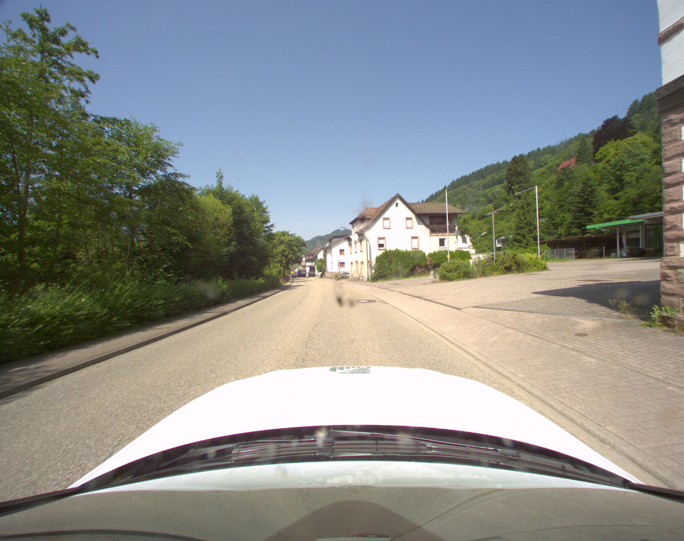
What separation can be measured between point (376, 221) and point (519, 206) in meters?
52.9

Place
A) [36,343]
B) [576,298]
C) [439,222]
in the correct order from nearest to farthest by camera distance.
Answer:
[36,343]
[576,298]
[439,222]

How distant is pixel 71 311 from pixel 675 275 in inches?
468

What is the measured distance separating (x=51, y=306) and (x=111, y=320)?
4.63 feet

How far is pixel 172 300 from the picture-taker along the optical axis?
31.3 ft

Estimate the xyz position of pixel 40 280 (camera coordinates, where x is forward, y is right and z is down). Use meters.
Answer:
(7.74, -9.26, 0.35)

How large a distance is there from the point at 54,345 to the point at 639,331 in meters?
11.6

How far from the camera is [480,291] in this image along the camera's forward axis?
11827 mm

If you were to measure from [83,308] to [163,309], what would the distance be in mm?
2977

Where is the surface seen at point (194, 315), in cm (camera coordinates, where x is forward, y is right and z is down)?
(1007, -598, 181)

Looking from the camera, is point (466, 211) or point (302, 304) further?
point (466, 211)

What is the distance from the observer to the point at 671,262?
4.20 metres

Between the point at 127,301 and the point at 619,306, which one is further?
the point at 127,301

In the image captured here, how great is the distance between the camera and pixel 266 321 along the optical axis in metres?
8.30

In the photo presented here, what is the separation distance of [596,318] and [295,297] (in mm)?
14087

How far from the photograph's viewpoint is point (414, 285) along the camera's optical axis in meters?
18.9

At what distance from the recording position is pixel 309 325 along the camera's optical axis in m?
7.26

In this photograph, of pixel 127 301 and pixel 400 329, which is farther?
pixel 127 301

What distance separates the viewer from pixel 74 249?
9875mm

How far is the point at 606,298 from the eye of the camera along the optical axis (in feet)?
22.8

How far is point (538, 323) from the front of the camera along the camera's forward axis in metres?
5.66

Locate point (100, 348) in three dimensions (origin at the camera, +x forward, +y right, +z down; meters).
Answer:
(5.72, -5.50, 1.74)

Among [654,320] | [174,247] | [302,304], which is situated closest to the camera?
[654,320]
